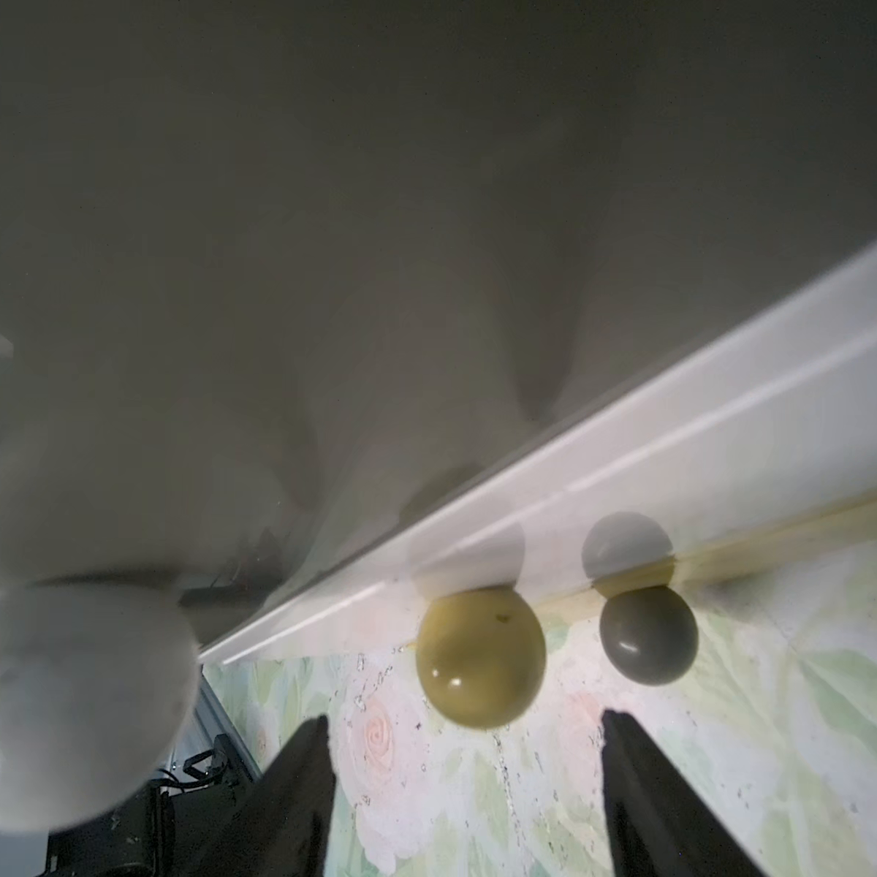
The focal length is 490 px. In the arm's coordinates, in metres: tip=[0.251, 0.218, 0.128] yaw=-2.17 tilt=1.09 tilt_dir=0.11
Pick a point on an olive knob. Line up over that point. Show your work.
Olive knob: pixel (479, 656)
Going straight down, the gripper lands at: (518, 723)
Gap right in the picture ≈ -0.003 m
Gap up in the picture ≈ 0.012 m
Picture right, in the arm's axes = (cos(yaw), sin(yaw)) = (cos(-2.17), sin(-2.17)) = (-0.564, -0.826)
Picture up, in the arm's axes = (-sin(yaw), cos(yaw)) = (0.826, -0.564)
Move = gap right * picture right + gap up * picture up = -0.003 * (-0.564, -0.826) + 0.012 * (0.826, -0.564) = (0.012, -0.004) m
New position = tip + move = (0.251, 0.218) + (0.012, -0.004) = (0.263, 0.214) m
Distance to move = sqrt(0.012^2 + (-0.004)^2) = 0.013 m
Lined up before moving (within 0.02 m)? 0.013 < 0.02, so yes
